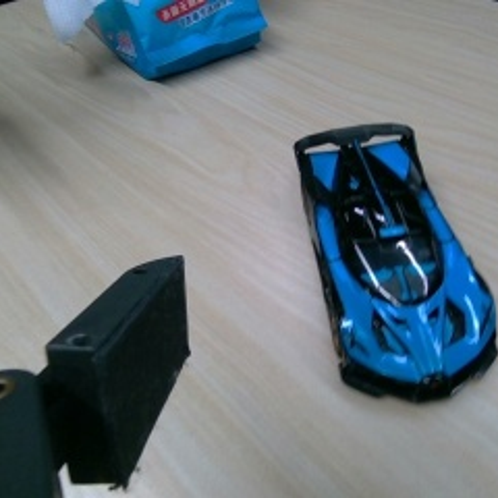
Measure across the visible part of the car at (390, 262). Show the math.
Real size ~ 6.4 cm
Endpoints: (321, 278), (461, 247)
Size in pixels = sqrt((461 - 321)**2 + (278 - 247)**2) = 143 px
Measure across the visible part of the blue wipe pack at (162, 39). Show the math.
Real size ~ 14.0 cm
Endpoints: (102, 39), (258, 39)
Size in pixels = 258 - 102 = 156 px
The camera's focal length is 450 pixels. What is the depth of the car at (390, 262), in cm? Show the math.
Depth = focal length * real size / size in pixels = 450 * 6.4 / 143 = 20.1 cm
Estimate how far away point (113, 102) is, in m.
0.362
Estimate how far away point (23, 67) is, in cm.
41.7
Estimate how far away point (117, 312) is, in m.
0.067
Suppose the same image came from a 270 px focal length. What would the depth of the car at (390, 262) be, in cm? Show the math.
Depth = focal length * real size / size in pixels = 270 * 6.4 / 143 = 12.1 cm
